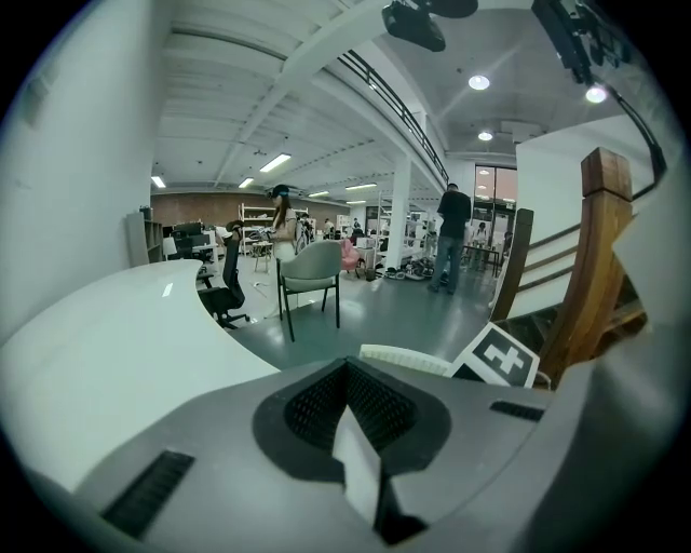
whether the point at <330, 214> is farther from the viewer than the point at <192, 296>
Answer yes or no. yes
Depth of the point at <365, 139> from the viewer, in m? 2.53 m
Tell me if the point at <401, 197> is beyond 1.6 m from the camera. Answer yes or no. yes
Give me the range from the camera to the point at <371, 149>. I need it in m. 2.66 m
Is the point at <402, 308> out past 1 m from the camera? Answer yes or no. yes
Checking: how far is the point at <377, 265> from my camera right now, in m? 4.20 m
